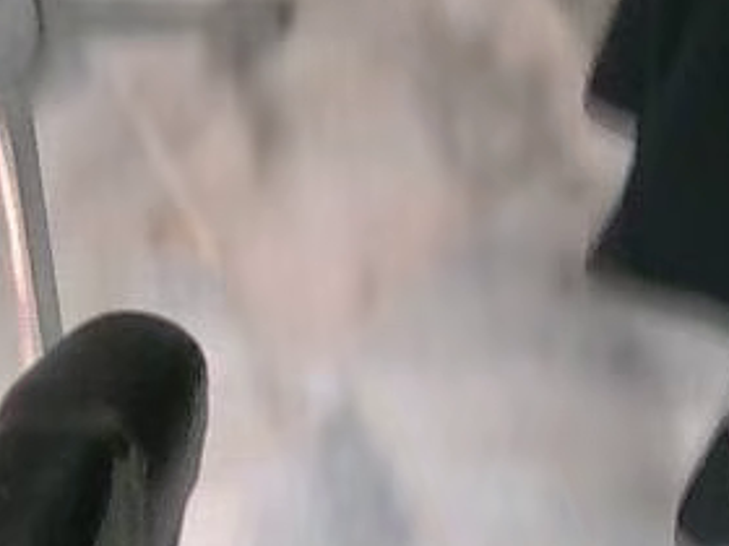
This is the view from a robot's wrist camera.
What distance separates point [522, 451] from the camera? Roughly 69.7 cm.
What distance separates point [149, 87] from the camera? Roughly 84.3 cm.
What distance separates point [87, 448] from the camera? Roughly 7.3 cm.
What distance separates point [149, 224] from the camera? Roughly 79.9 cm.
What distance separates point [485, 409] from the camera? Roughly 71.2 cm.
What distance separates point [618, 347] from the camera? Roughly 71.7 cm.
the depth at point [415, 534]? Roughly 68.5 cm.
What's the straight distance from point [618, 347] over to point [485, 409]? Roughly 10.3 cm.
